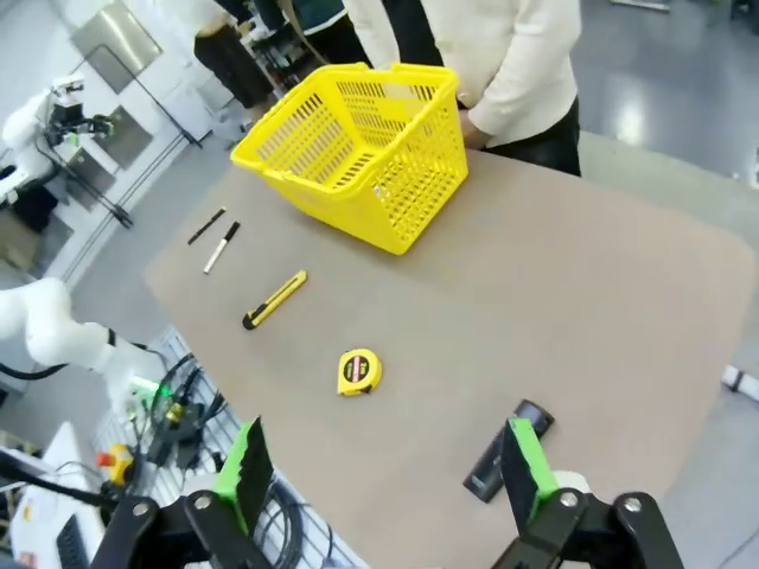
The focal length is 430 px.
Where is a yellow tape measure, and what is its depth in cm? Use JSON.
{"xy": [359, 373], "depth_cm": 56.0}
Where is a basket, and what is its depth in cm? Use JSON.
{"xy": [362, 145], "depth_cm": 83.7}
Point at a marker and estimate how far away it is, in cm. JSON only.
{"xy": [235, 225], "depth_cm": 92.6}
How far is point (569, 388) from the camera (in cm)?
44.7
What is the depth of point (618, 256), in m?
0.496
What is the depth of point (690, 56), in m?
1.770
